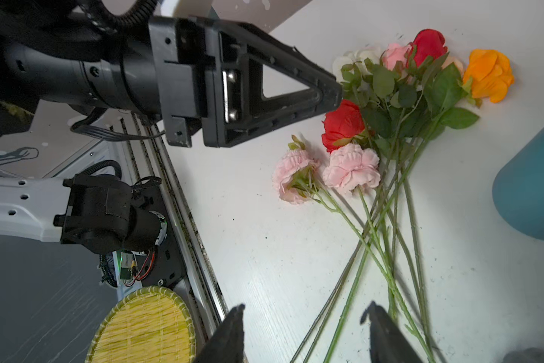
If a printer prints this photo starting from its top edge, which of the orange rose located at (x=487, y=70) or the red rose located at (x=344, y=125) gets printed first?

The orange rose.

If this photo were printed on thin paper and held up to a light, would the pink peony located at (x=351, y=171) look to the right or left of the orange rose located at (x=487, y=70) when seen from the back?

Right.

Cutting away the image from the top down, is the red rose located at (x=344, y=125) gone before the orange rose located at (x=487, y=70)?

No.

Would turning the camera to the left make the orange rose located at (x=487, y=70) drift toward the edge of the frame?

Yes.

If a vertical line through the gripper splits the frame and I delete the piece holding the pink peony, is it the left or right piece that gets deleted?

Right.

